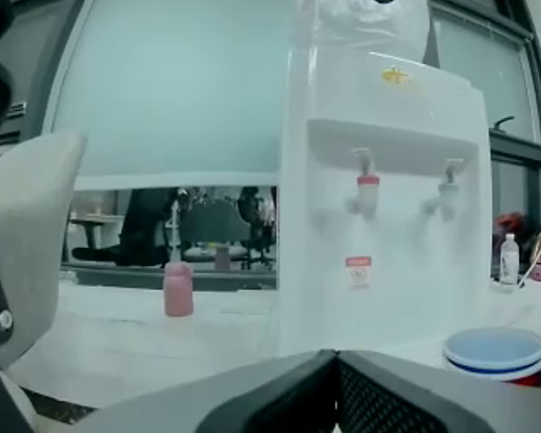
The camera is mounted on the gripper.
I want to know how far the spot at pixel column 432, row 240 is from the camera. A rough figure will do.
~291 millimeters
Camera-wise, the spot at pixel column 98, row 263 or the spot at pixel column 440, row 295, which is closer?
the spot at pixel column 440, row 295
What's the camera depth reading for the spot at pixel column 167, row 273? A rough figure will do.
~666 millimeters
